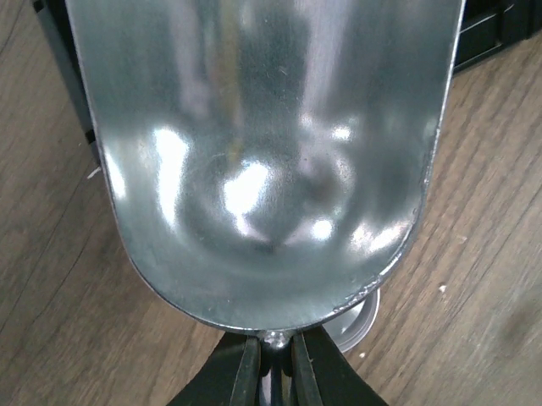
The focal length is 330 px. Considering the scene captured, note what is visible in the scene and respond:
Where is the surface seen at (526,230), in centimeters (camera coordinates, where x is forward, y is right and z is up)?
(20.5, 15.8, -1.5)

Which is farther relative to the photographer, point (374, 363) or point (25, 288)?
point (25, 288)

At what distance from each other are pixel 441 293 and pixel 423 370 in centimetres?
5.1

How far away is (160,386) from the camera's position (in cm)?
24.8

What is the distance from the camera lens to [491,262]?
20.8 cm

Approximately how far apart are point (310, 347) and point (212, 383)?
22mm

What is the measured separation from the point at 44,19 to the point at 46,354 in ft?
0.82

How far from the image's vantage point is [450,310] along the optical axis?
212 mm

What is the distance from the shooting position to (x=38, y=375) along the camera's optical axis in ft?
0.89

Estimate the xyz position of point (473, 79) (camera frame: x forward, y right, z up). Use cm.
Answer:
(21.6, 13.1, 8.4)

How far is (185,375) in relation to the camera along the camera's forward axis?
0.804ft

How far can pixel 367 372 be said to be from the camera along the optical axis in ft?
0.72

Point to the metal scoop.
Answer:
(262, 168)

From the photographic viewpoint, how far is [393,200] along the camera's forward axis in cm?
11.1

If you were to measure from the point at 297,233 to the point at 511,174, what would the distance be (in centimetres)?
17.6

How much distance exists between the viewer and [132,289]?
0.26 metres

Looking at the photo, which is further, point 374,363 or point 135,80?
point 374,363

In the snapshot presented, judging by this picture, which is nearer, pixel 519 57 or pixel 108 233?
pixel 519 57
